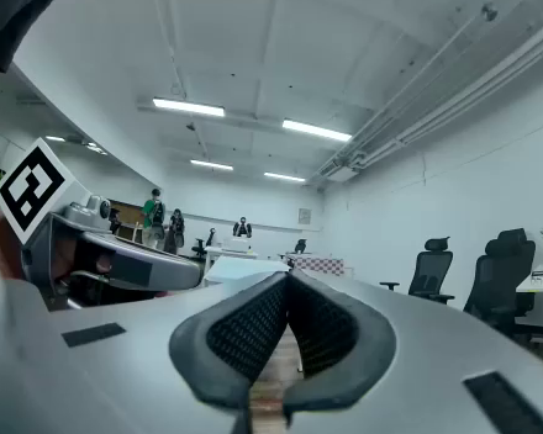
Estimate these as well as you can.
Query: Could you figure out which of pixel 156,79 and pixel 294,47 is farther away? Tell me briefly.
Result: Given pixel 156,79 and pixel 294,47, the farther one from the lens is pixel 156,79.
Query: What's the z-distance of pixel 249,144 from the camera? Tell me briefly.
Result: Measured from the camera, pixel 249,144 is 15.7 feet away.
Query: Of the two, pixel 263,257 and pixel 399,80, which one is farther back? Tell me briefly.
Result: From the camera's viewpoint, the farther of pixel 263,257 and pixel 399,80 is pixel 263,257.
